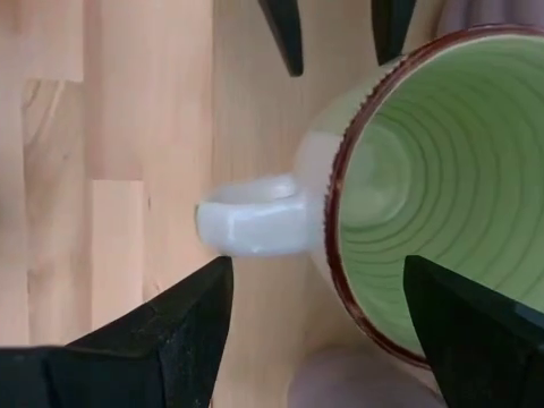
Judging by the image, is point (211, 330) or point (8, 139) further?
point (8, 139)

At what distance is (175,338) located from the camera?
64mm

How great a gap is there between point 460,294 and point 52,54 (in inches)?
13.38

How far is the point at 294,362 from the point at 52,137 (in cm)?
26.0

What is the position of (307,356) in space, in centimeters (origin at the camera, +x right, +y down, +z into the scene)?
(2.0, 8.3, 20.1)

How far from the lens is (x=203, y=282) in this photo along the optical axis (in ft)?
0.28

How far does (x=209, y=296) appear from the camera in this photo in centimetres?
8.2

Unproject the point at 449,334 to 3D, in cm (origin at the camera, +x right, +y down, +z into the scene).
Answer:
(4.0, 3.0, 8.2)

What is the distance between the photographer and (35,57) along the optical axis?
30.0 centimetres

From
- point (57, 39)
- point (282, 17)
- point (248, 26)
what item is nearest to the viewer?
point (282, 17)

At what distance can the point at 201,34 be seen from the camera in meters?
0.32

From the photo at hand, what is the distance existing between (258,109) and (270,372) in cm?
13.8

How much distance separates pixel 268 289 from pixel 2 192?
0.819 feet

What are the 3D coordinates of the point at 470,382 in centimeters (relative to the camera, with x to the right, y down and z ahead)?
(4.1, 3.7, 7.4)

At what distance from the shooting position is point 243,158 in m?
0.18

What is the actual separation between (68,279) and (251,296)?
0.21 metres

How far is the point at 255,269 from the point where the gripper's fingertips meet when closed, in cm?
8.7

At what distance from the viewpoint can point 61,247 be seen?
31.8cm

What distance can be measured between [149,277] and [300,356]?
18.1 centimetres

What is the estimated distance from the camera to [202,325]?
0.08 meters

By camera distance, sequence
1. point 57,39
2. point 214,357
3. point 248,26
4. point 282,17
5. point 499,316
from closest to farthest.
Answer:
point 499,316 → point 214,357 → point 282,17 → point 248,26 → point 57,39

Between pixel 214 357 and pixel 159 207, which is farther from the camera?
pixel 159 207

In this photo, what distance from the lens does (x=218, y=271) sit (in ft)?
0.31

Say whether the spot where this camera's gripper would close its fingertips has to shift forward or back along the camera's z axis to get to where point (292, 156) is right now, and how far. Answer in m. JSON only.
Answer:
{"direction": "forward", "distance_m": 0.080}

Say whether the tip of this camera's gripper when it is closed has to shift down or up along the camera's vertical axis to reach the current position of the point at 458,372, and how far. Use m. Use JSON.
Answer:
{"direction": "down", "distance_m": 0.017}

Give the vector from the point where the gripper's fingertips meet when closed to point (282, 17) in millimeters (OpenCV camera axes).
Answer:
(-12, -77, 6)

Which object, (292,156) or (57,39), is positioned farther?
(57,39)
